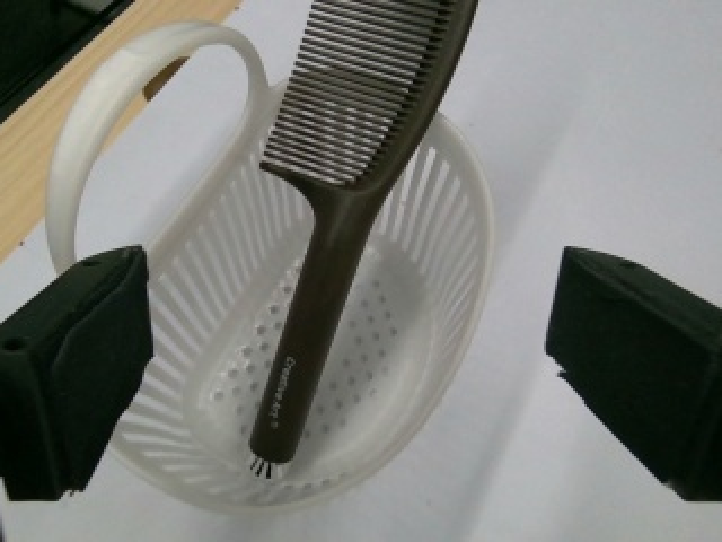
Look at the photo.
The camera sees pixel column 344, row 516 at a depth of 7.7 inches.
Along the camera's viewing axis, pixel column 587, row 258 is 3.8 inches out.
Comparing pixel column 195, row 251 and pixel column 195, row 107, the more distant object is pixel column 195, row 107.
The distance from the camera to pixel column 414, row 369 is 8.7 inches.
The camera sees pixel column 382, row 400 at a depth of 8.4 inches.
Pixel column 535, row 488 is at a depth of 8.0 inches.
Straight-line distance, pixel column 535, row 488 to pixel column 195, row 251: 6.5 inches.
